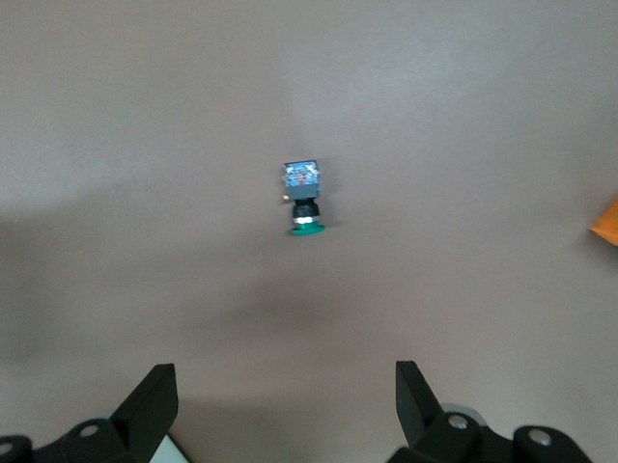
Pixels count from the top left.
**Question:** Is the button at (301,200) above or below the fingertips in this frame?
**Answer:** Above.

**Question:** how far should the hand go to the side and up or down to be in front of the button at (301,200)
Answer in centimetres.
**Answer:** 0.3 cm to the right, then 6.7 cm up.

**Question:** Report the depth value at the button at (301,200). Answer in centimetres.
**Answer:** Approx. 39.4 cm.

